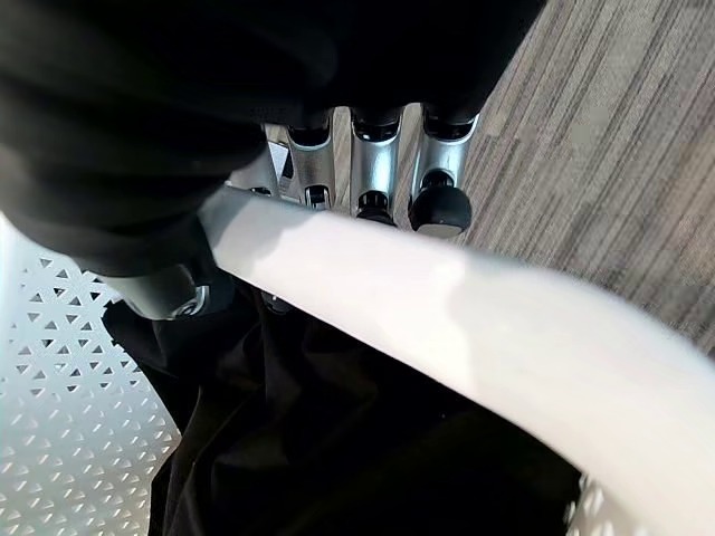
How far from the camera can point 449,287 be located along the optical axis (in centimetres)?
6.2

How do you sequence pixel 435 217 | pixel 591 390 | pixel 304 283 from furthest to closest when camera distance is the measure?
pixel 435 217, pixel 304 283, pixel 591 390

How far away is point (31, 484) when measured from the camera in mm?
206

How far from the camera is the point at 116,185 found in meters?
0.059

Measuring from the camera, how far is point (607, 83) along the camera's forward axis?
0.617 metres

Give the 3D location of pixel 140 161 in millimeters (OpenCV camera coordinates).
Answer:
(-32, -20, 56)

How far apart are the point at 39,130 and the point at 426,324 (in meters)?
0.066

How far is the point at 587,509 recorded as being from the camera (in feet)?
0.214

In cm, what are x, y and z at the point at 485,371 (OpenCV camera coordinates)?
(2.5, 1.5, 6.1)

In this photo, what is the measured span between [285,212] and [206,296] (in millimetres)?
34

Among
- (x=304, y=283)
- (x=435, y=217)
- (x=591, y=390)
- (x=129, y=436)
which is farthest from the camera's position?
(x=129, y=436)

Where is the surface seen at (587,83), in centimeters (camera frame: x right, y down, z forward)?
(44.9, -36.8, 64.2)

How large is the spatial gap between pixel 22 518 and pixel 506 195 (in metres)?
0.841

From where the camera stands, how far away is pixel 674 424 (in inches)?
1.91

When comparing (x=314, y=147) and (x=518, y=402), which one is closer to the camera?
(x=518, y=402)

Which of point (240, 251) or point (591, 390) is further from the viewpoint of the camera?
point (240, 251)

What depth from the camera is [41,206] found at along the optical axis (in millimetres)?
61

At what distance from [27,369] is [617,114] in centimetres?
84.0

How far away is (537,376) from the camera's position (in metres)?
0.057

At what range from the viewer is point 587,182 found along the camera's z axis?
64.0 centimetres

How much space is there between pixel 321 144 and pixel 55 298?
0.175 m

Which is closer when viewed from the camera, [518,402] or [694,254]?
[518,402]

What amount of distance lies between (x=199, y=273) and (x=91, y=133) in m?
0.042
